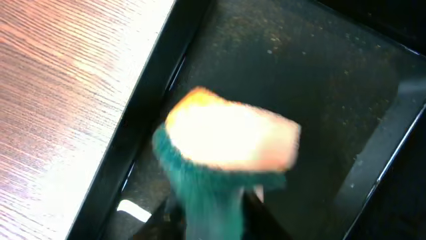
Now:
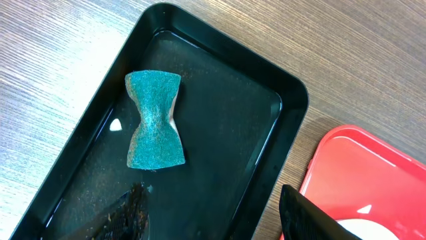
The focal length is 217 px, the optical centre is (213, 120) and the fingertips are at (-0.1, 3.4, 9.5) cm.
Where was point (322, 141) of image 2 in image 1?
out of view
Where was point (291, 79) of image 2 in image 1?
out of view
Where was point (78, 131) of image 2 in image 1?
[121, 130]
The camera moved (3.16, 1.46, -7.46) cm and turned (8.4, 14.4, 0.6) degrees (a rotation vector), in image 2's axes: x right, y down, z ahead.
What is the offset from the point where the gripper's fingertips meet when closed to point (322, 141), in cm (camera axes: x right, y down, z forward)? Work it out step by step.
Match in image 1: out of view, so can't triangulate
Estimated depth ≈ 26.4 cm
Right of the camera = (x − centre x) × depth ÷ focal length = (322 − 213) × 26.4 ÷ 217 = 13.3 cm
Down from the camera = (y − centre y) × depth ÷ focal length = (141 − 120) × 26.4 ÷ 217 = 2.6 cm
Offset = (right, down, depth) − fingertips = (13.3, 2.6, 26.4) − (-0.1, 3.4, 9.5) = (13.4, -0.8, 16.9) cm
Between the fingers? no
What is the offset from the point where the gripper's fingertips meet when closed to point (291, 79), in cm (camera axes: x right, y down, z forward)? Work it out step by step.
Match in image 1: out of view, so can't triangulate
Estimated depth ≈ 22.5 cm
Right of the camera = (x − centre x) × depth ÷ focal length = (291 − 213) × 22.5 ÷ 217 = 8.1 cm
Down from the camera = (y − centre y) × depth ÷ focal length = (79 − 120) × 22.5 ÷ 217 = -4.3 cm
Offset = (right, down, depth) − fingertips = (8.1, -4.3, 22.5) − (-0.1, 3.4, 9.5) = (8.2, -7.7, 13.0) cm
Between the fingers? no
